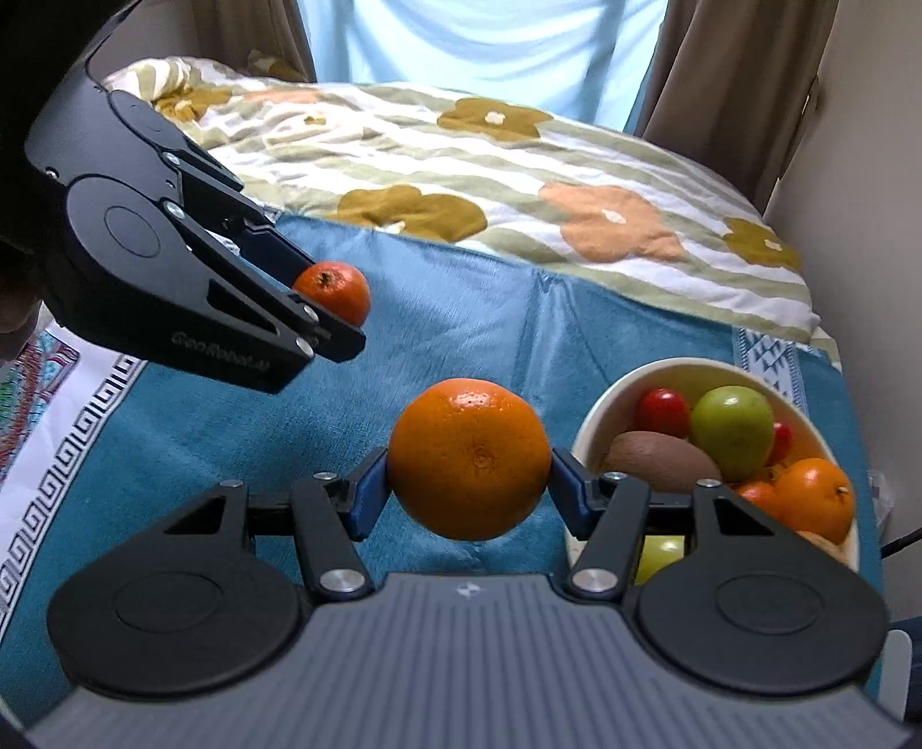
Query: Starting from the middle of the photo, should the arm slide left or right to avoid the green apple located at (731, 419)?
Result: Left.
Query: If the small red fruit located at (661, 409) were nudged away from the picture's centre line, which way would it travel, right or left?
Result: Right.
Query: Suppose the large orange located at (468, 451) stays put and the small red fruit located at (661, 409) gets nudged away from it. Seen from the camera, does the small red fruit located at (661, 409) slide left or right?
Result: Right.
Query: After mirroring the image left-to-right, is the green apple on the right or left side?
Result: Left.
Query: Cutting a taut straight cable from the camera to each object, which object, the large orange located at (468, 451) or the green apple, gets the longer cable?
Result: The green apple.
